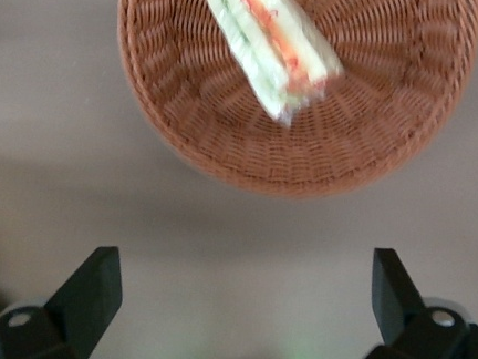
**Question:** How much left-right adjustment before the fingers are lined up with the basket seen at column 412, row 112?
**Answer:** 5.2 inches to the right

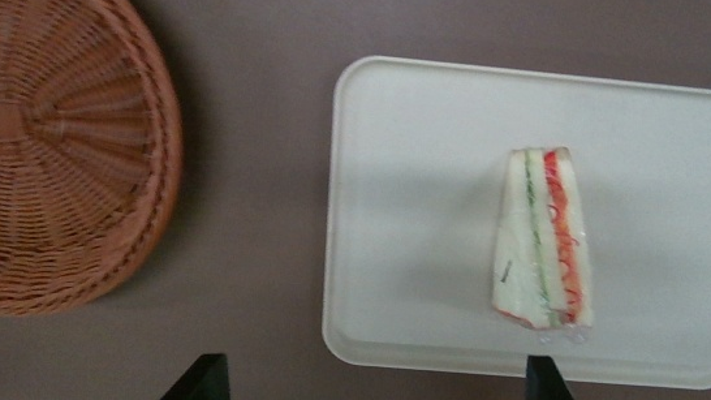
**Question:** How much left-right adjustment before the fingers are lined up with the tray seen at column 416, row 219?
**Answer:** 0.4 inches to the right

